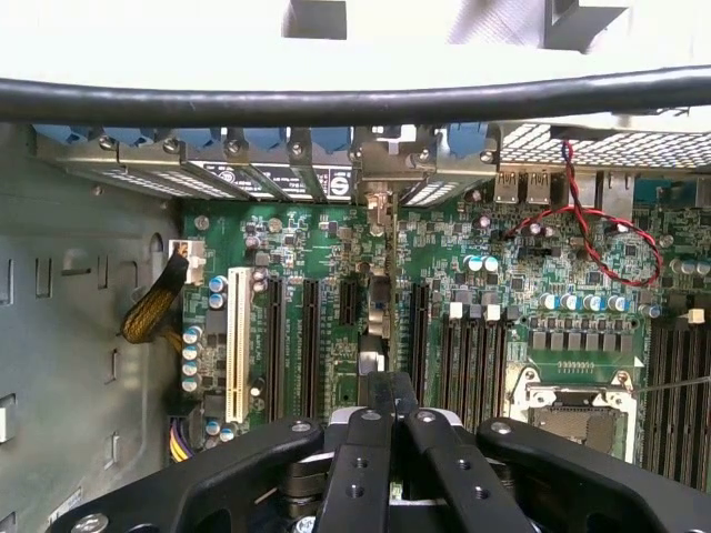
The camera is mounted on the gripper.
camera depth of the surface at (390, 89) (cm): 9.8
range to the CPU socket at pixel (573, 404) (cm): 25.6
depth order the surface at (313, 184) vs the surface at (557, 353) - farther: surface at (557, 353)
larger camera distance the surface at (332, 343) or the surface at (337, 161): surface at (332, 343)
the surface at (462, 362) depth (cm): 25.2
